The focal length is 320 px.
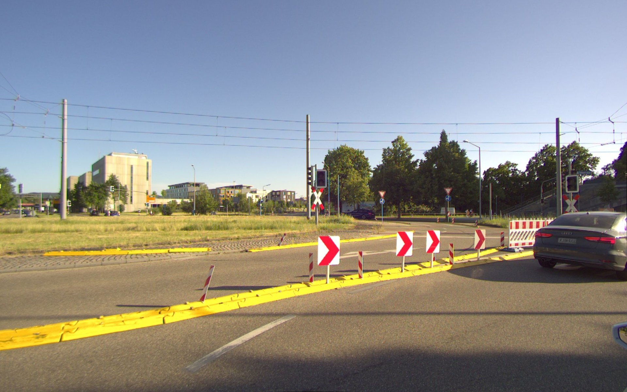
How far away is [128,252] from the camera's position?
8.61 m

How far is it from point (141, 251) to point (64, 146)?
20.1 m

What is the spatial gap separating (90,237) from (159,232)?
246 cm

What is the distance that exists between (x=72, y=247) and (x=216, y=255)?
4.05 metres

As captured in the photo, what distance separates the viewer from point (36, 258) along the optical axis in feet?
25.8

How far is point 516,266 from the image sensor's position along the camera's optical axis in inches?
315

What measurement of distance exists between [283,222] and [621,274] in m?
13.5

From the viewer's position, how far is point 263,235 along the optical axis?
42.4ft

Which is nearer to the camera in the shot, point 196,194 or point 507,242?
point 507,242

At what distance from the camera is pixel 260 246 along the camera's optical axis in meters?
10.2

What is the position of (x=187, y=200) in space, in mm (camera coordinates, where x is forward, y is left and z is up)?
(76198, 30445, -427)

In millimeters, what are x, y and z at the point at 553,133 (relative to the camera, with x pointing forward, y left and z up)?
(26140, -19336, 5051)

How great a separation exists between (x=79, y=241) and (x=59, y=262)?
3.01 meters

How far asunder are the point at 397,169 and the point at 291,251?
1770 inches

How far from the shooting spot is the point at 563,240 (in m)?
6.86

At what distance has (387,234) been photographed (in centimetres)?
1492

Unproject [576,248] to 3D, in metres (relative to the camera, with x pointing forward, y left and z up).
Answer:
(6.31, -5.12, -0.94)

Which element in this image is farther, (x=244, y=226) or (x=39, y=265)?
(x=244, y=226)

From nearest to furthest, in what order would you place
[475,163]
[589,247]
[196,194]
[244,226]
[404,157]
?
1. [589,247]
2. [244,226]
3. [475,163]
4. [404,157]
5. [196,194]

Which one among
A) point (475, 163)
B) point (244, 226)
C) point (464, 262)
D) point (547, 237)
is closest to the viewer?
point (547, 237)

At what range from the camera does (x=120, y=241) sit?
9.88 metres

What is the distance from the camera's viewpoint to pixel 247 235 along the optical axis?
40.5ft

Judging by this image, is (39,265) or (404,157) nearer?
(39,265)
